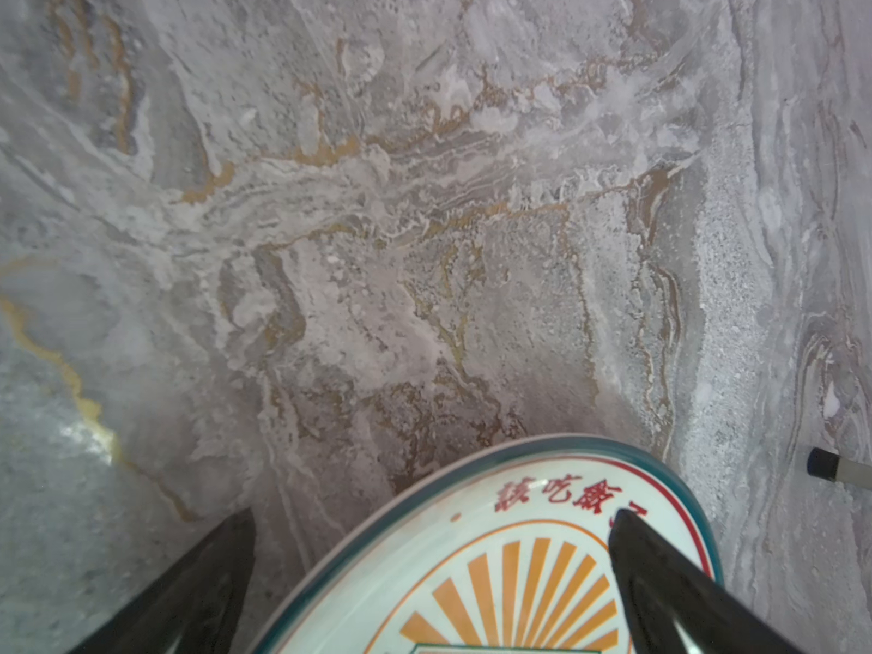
finger-to-petal-patterned plate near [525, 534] gap: 4.0 centimetres
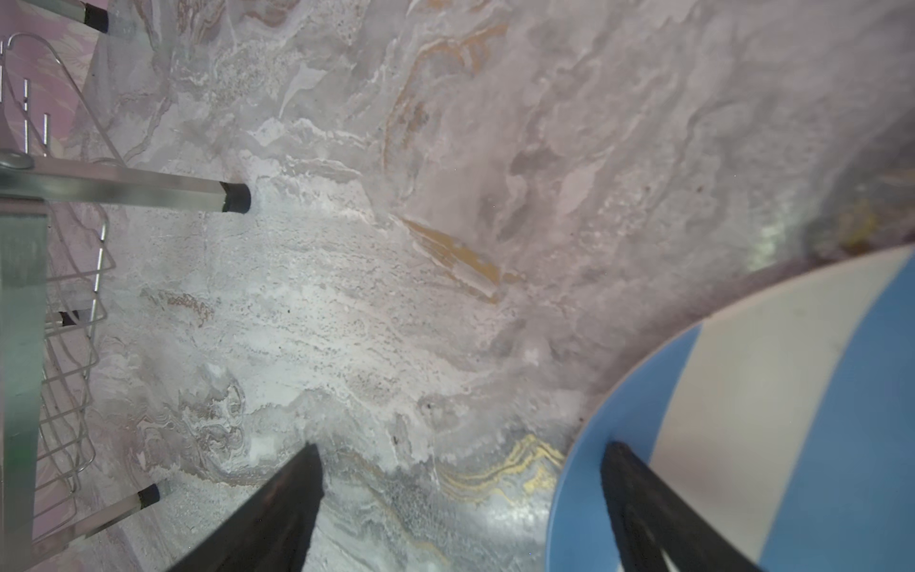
finger-to-blue-and-white striped plate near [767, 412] gap: 8.2 centimetres
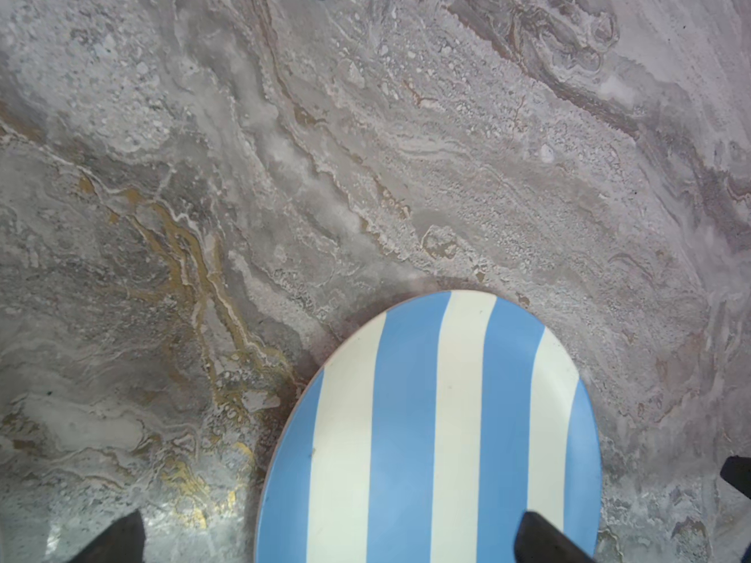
finger-to-blue-and-white striped plate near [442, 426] gap: 11.2 centimetres
